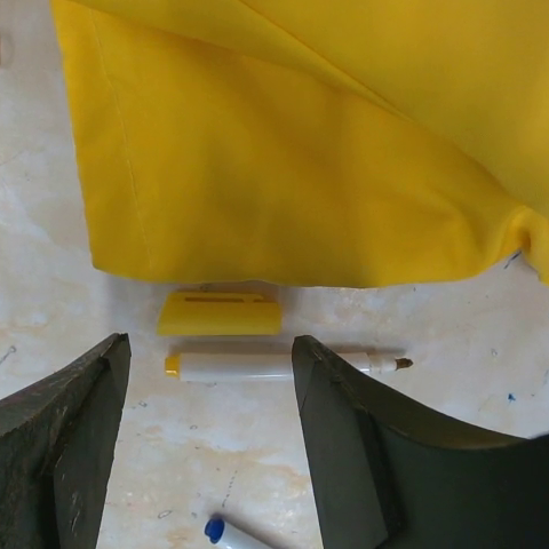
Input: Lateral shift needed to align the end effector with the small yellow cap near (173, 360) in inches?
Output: left by 0.6
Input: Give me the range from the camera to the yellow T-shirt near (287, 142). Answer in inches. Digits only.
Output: 4.2
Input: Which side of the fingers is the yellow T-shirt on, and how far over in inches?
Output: right by 0.8
